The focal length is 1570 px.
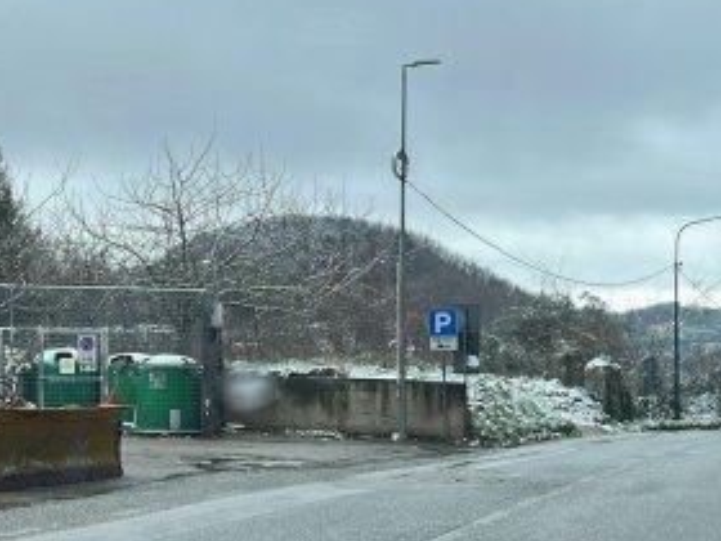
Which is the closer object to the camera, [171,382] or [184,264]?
[171,382]

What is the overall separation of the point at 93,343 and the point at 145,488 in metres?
13.2

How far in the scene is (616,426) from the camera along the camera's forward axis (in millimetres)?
57725

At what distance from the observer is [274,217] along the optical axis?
52189mm

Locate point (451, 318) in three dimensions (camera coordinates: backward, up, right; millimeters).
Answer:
(-36870, -1105, 2093)

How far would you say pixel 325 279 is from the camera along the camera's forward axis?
4975 centimetres

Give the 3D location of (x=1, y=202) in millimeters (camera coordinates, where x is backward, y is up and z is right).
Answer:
(-69015, 3057, -16032)

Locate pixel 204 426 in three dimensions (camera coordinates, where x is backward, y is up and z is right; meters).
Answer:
(-34.81, -3.47, -3.46)

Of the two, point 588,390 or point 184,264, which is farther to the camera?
point 588,390

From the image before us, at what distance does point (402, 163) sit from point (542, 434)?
10.6m

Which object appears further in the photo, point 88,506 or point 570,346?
point 570,346

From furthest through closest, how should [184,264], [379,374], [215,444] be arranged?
1. [184,264]
2. [379,374]
3. [215,444]

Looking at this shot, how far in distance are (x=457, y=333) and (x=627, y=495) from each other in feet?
59.0

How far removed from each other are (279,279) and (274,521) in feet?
114

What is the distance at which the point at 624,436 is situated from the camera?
161 ft

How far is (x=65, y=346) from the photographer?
33903 millimetres

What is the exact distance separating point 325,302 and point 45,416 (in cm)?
2946

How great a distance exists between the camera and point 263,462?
26.7 meters

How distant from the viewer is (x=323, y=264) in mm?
50585

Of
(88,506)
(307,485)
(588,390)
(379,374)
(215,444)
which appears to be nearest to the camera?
(88,506)

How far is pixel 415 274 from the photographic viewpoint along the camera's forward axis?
6209 cm

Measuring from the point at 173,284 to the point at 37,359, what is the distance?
1741 cm

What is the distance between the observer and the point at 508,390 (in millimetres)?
46265
